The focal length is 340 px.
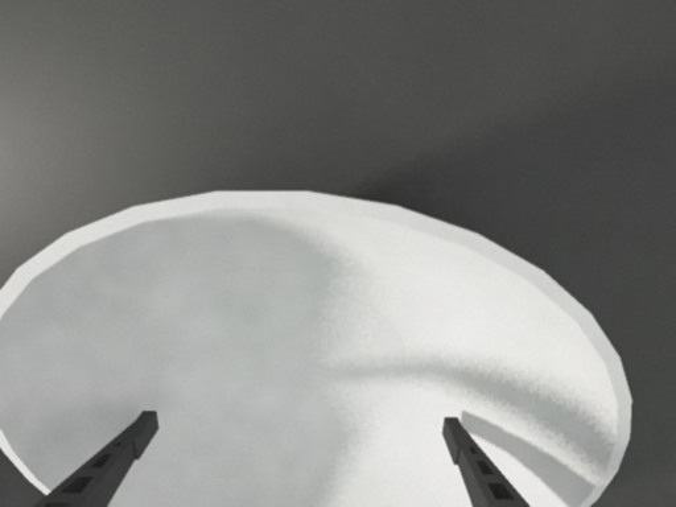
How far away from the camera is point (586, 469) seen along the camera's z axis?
9.9cm

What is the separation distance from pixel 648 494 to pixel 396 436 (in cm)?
15.1

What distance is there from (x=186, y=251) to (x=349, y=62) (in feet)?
0.217

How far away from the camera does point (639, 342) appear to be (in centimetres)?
13.1

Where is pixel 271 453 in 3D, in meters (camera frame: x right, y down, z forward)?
(-0.031, 0.093, 0.159)

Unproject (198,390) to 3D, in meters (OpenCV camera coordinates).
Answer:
(-0.058, 0.057, 0.144)

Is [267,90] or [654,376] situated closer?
[267,90]

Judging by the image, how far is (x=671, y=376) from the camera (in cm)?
13.9

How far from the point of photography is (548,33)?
0.274ft

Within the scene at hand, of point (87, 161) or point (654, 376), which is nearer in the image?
point (87, 161)

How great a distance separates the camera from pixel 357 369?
0.455 ft

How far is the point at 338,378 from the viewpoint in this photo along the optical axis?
0.466 ft

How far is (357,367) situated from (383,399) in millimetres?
22

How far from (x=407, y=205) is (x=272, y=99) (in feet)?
0.163

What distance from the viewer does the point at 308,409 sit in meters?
0.153

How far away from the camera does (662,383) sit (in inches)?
5.57

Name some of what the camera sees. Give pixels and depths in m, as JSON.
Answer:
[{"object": "bowl", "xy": [304, 358], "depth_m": 0.137}]
